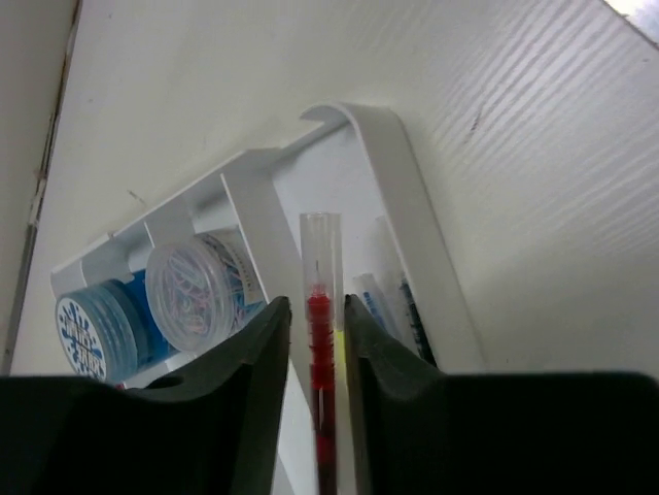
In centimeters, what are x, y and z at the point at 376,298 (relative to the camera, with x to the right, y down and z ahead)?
(2.1, 2.3, 19.3)

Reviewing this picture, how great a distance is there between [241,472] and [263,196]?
152 millimetres

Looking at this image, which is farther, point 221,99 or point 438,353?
point 221,99

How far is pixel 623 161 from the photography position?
0.130 m

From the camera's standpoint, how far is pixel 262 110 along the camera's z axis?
0.700 ft

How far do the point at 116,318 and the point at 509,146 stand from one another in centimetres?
22.2

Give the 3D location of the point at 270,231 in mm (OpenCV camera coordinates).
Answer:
(-31, -10, 206)

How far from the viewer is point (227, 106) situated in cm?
22.8

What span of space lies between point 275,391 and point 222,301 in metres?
0.086

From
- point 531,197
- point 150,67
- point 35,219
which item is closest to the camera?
point 531,197

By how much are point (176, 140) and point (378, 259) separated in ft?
0.528

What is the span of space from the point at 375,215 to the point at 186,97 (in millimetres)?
146

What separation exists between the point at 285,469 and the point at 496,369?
17.2 cm

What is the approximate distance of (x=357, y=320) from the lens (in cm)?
11.4

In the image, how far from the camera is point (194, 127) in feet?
0.817

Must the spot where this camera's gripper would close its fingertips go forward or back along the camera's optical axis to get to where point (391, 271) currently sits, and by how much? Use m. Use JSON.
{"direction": "forward", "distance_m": 0.038}

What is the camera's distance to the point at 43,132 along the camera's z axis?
0.399 metres

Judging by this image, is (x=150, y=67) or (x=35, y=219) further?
(x=35, y=219)

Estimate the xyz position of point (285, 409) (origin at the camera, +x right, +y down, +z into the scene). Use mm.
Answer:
(-29, 100, 256)

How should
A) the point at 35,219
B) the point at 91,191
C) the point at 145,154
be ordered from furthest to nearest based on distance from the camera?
the point at 35,219 → the point at 91,191 → the point at 145,154

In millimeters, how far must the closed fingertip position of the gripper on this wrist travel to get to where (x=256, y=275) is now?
66

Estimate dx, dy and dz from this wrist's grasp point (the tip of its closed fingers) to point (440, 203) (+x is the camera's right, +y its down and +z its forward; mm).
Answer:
(50, -39, 19)

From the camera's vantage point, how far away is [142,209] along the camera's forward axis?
30.7 cm

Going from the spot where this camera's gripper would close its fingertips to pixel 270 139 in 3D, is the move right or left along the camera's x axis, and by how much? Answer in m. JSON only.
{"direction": "left", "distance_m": 0.027}

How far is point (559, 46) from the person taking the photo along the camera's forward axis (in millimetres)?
132

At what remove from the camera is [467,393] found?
3.3 cm
